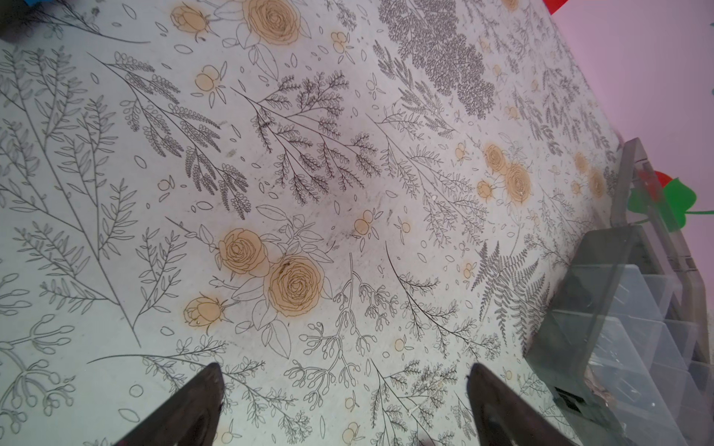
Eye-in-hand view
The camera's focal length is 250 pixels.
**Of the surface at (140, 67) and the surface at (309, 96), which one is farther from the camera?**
The surface at (309, 96)

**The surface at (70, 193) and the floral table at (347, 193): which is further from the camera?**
The floral table at (347, 193)

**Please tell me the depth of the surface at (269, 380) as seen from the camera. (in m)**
0.162 m

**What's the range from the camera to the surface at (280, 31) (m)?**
0.185 m

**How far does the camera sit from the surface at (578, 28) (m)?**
0.362 m

